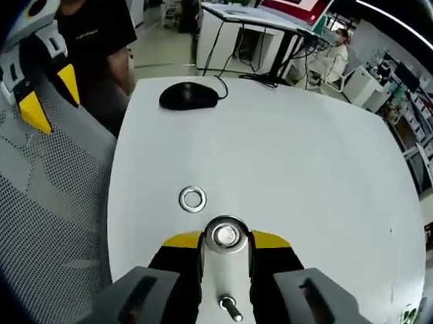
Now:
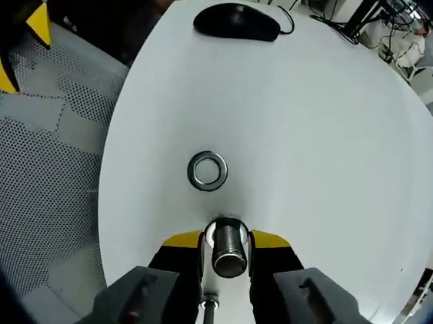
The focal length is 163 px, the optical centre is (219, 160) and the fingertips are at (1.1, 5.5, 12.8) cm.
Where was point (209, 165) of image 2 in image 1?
[193, 195]
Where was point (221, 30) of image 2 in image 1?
[179, 105]
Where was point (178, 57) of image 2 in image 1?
[153, 129]
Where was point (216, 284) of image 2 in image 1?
[216, 285]
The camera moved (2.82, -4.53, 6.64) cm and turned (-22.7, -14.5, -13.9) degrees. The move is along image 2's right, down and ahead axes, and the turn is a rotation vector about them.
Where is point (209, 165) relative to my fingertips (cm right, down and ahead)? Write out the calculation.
In image 1: (193, 195)
Lens distortion: small
Without the rotation = (193, 195) rotated by (22.7, 14.5, 13.9) degrees = (235, 128)
Disparity in y = 128 − 165 = -37 px
Pixels from centre = 128 − 160 = -32 px
Depth = (focal length × move down − pixels from centre × move ahead) / disparity = (163 × (-4.53) − (-32) × 6.64) / (-37) = (-738.39 − (-212.48)) / (-37) = -525.91 / (-37) = 14.2 cm
Right of the camera = (x − centre x) × depth / focal length = (209 − 219) × 14.2 / 163 = -0.9 cm
Down from the camera = (y − centre y) × depth / focal length = (165 − 160) × 14.2 / 163 = 0.4 cm
Offset = (right, down, depth) − fingertips = (-0.9, 0.4, 14.2) − (1.1, 5.5, 12.8) = (-2.0, -5.1, 1.4) cm
Would closing now pinch that exact spot? no
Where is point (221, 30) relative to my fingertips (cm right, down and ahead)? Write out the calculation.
In image 1: (179, 105)
Lens distortion: too large to triangulate
Depth by eye ≈ 15.3 cm
Right of the camera ≈ 0.3 cm
Down from the camera ≈ -16.2 cm
Offset = (right, down, depth) − fingertips = (0.3, -16.2, 15.3) − (1.1, 5.5, 12.8) = (-0.8, -21.7, 2.5) cm
Would closing now pinch that exact spot? no
